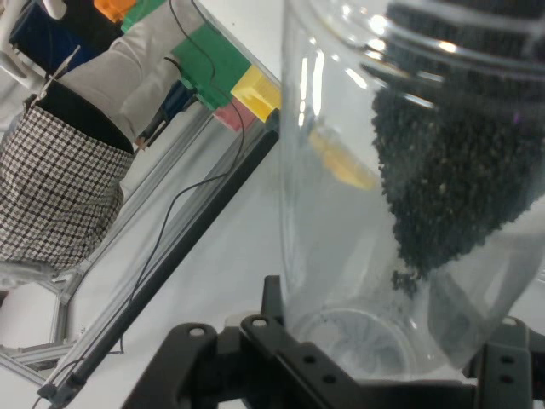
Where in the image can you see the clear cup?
(341,222)

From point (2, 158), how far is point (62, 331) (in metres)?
1.096

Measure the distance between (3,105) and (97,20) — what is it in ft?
3.341

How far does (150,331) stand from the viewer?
64.68 inches

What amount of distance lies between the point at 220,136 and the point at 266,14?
194.5 cm

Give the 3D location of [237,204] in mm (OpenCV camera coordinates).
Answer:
(-124, 3, 1785)

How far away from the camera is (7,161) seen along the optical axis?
1354mm

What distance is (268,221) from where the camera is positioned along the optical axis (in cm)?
156.4

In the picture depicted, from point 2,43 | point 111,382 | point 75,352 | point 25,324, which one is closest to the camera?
point 2,43

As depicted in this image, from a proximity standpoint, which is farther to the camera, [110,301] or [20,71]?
[110,301]

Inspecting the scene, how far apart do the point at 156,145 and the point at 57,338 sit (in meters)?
1.315

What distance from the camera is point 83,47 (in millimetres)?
2089

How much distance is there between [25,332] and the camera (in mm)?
2353

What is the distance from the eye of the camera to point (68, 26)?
2032 millimetres

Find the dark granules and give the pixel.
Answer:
[460, 170]

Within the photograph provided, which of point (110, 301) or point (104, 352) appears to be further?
point (110, 301)

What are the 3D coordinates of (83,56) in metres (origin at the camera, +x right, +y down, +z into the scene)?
(-0.770, -0.599, 2.109)

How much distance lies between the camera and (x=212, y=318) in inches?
57.16

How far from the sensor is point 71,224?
143.8 centimetres
